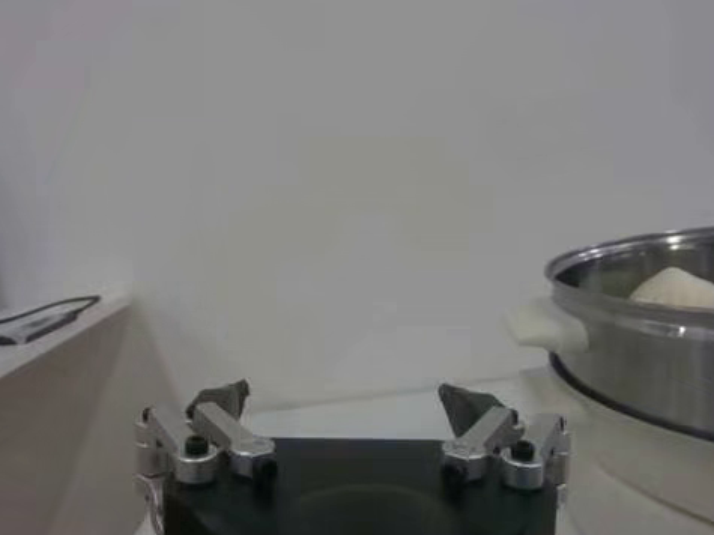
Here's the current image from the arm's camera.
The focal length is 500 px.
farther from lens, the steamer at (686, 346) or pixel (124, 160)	pixel (124, 160)
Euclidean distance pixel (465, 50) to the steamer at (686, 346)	0.504 m
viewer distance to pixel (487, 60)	0.662 m
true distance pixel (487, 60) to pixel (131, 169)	0.511 m
